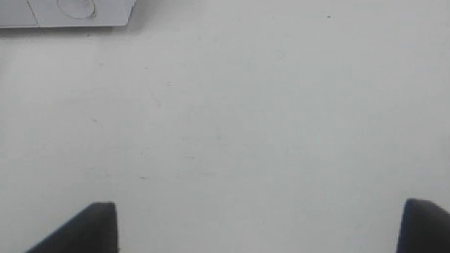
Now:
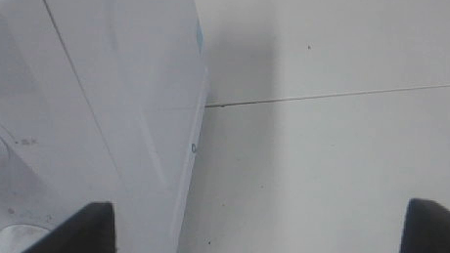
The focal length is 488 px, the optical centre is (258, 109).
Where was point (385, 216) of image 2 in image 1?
out of view
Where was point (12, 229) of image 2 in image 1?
out of view
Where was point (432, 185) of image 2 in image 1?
out of view
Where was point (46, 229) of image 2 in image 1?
out of view
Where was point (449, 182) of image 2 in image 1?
out of view
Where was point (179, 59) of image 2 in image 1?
out of view
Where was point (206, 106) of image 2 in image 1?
out of view
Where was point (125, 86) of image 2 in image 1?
out of view
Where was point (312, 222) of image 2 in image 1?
out of view
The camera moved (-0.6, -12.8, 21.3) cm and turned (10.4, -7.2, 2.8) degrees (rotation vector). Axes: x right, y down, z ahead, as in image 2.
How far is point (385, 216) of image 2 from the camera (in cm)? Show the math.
In image 1: out of view, so can't triangulate
Estimated depth ≈ 39.6 cm
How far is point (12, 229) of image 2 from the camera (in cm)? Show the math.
In image 1: out of view, so can't triangulate
Estimated depth ≈ 26.0 cm
